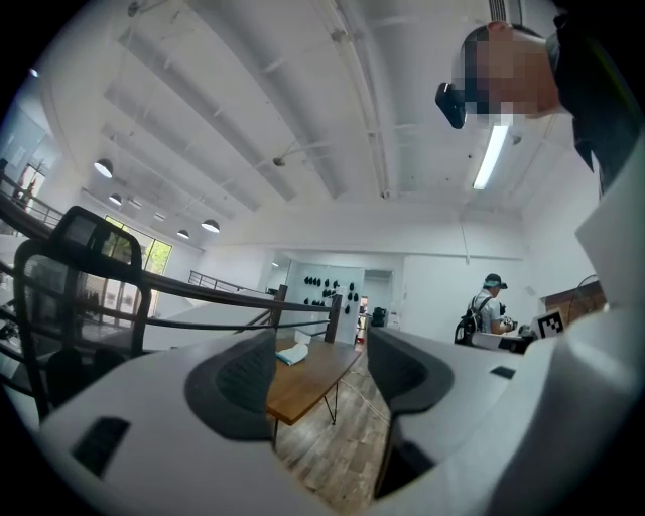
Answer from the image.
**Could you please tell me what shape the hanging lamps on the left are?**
Dome-shaped.

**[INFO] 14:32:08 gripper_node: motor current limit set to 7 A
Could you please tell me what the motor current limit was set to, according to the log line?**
The motor current limit was set to 7 A.

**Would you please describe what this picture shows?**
A wide-angle view from between two dark gripper fingers shows a bright white room with a wooden table, a black mesh chair, a person in a cap with a backpack, and another person leaning in at the upper right.

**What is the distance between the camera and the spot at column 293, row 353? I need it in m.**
0.79 metres

